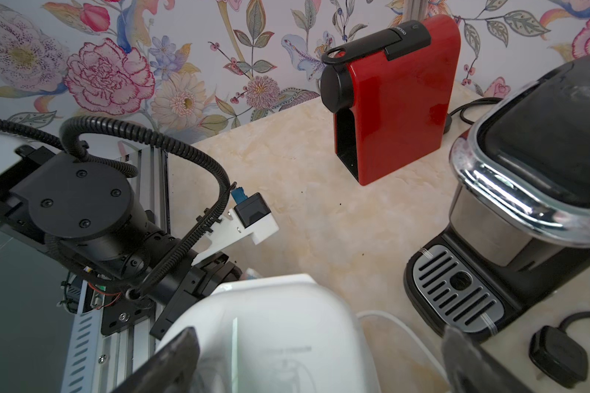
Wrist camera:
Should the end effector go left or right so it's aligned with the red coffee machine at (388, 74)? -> right
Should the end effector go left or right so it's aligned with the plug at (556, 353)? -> right
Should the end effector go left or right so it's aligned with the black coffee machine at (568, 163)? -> right
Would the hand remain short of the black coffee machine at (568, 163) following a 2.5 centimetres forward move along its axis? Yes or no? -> yes
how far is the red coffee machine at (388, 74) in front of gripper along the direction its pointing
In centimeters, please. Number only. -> 31.4
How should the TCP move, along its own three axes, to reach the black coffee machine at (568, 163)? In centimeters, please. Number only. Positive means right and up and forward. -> 12.9, 4.7, 6.3
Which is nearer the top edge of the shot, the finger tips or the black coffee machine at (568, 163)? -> the black coffee machine at (568, 163)
